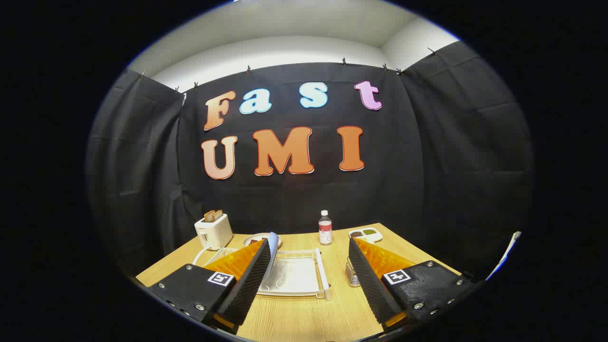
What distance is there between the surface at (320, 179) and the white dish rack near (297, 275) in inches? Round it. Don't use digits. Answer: Twenty-three inches.
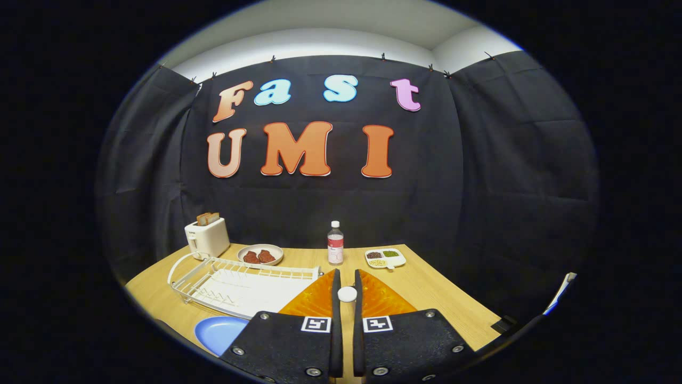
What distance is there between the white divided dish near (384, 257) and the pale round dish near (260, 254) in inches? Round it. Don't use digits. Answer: Nineteen inches.
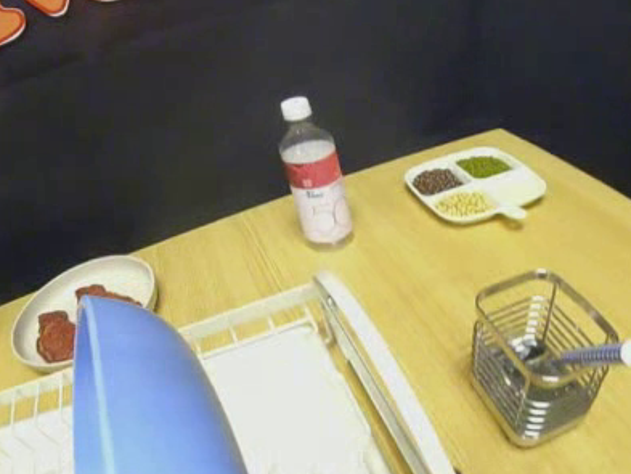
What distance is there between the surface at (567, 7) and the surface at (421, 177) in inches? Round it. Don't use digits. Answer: Seventeen inches.
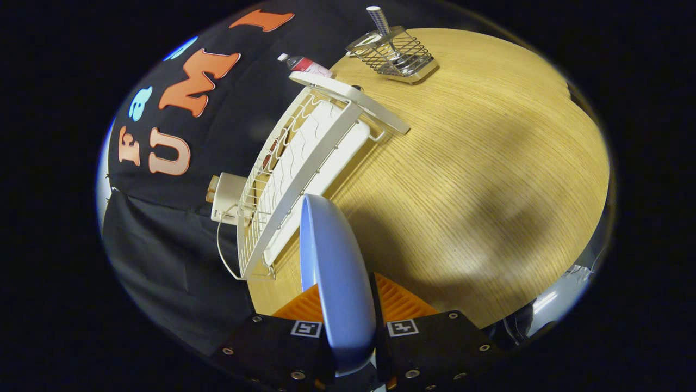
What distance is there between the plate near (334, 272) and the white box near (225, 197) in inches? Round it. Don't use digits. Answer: Twenty-one inches.
